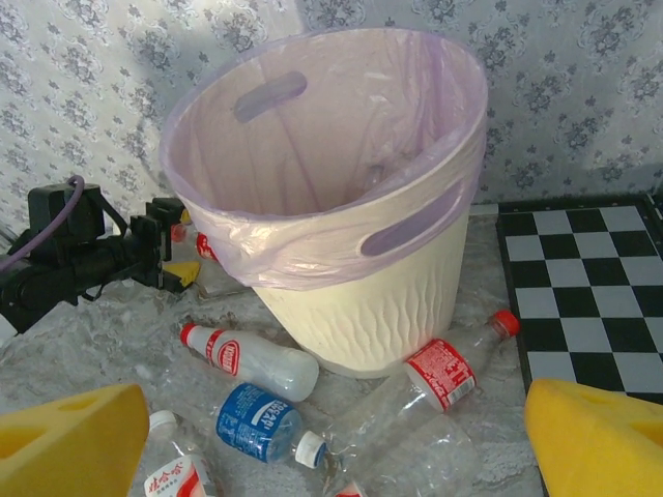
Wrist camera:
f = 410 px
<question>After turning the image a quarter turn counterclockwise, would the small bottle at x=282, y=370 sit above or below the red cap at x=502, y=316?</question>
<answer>below</answer>
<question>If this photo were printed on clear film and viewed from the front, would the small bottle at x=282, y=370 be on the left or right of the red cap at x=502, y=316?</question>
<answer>left</answer>
